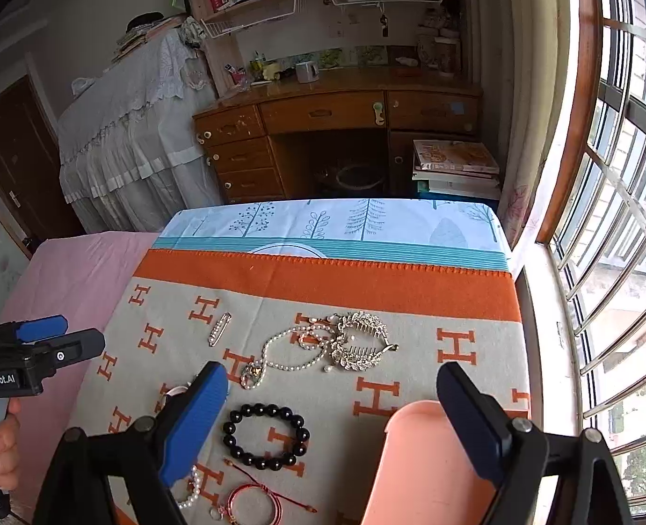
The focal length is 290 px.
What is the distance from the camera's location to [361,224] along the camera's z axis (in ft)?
1.491

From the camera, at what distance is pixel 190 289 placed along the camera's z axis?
0.431 metres

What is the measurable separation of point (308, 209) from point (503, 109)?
27.44 inches

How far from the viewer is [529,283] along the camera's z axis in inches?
27.45

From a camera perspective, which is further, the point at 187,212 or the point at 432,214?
the point at 187,212

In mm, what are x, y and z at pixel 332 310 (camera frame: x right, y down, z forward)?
(12, 60, 353)

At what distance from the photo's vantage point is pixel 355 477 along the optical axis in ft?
0.710

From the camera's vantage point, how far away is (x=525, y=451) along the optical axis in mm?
49

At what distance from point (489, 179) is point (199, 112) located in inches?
47.84

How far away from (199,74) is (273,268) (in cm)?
130.9

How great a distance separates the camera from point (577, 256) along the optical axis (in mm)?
613

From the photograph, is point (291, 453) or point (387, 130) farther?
point (387, 130)

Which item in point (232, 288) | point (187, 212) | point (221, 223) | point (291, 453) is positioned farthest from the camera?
point (187, 212)

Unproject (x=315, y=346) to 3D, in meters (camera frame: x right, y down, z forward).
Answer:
(-0.010, 0.096, 0.322)

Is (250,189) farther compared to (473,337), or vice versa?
(250,189)

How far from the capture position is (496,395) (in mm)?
238

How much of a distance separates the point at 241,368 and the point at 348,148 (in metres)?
1.238

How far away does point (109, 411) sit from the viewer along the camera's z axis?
0.986 ft

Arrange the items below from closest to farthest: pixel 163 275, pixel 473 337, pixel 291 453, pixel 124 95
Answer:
pixel 291 453 → pixel 473 337 → pixel 163 275 → pixel 124 95

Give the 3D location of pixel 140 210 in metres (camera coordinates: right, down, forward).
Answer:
(-1.088, -0.328, 1.437)

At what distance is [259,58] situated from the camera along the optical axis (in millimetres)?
1235

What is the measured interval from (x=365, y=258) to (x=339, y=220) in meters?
0.100

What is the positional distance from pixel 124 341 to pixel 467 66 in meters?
1.467
